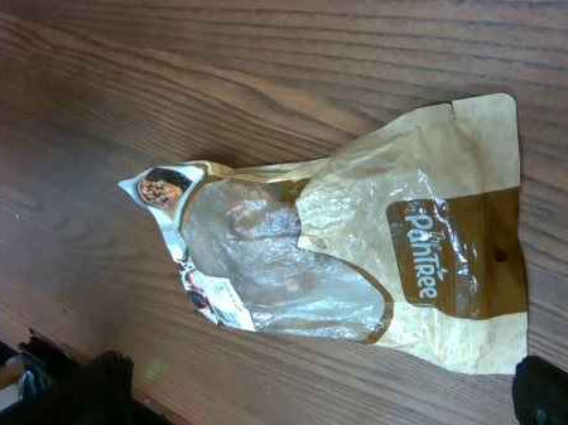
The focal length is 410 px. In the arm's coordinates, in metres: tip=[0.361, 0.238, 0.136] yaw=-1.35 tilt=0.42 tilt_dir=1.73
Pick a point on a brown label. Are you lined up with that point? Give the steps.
Brown label: pixel (455, 233)
Where the gripper would land: (435, 208)
Gap right in the image ≈ 0.009 m
Gap up in the image ≈ -0.013 m
Image right, in the arm's axes = (cos(yaw), sin(yaw)) = (cos(-1.35), sin(-1.35)) = (0.219, -0.976)
Image up, in the arm's axes = (-sin(yaw), cos(yaw)) = (0.976, 0.219)
Move = gap right * image right + gap up * image up = 0.009 * (0.219, -0.976) + (-0.013) * (0.976, 0.219) = (-0.011, -0.012) m
New position = tip + move = (0.361, 0.238) + (-0.011, -0.012) = (0.350, 0.226) m
Length of the move = sqrt((-0.011)^2 + (-0.012)^2) = 0.016 m
Lined up (within 0.02 m)? 0.016 < 0.02, so yes
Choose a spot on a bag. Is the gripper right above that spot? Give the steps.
Bag: pixel (351, 246)
Where the gripper would land: (435, 208)
Gap right in the image ≈ -0.040 m
Gap up in the image ≈ -0.026 m
Image right, in the arm's axes = (cos(yaw), sin(yaw)) = (cos(-1.35), sin(-1.35)) = (0.219, -0.976)
Image up, in the arm's axes = (-sin(yaw), cos(yaw)) = (0.976, 0.219)
Move = gap right * image right + gap up * image up = -0.040 * (0.219, -0.976) + (-0.026) * (0.976, 0.219) = (-0.034, 0.033) m
New position = tip + move = (0.361, 0.238) + (-0.034, 0.033) = (0.327, 0.271) m
Length of the move = sqrt((-0.034)^2 + 0.033^2) = 0.047 m
Lined up (within 0.02 m)? 0.047 >= 0.02, so no
